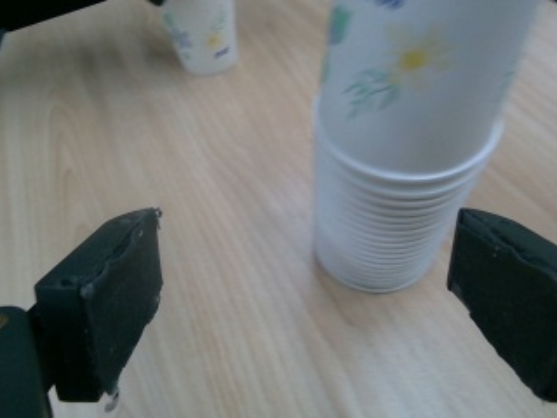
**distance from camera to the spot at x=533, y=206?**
24.3cm

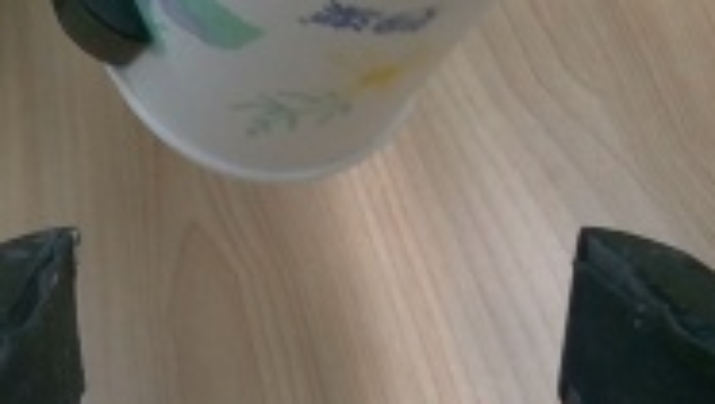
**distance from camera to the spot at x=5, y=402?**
6.9cm

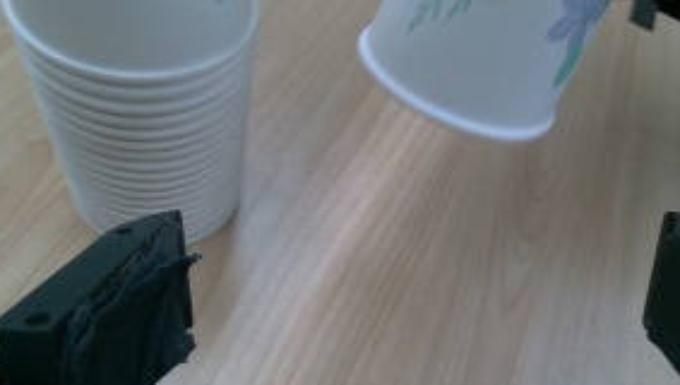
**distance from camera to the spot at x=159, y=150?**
17.1cm

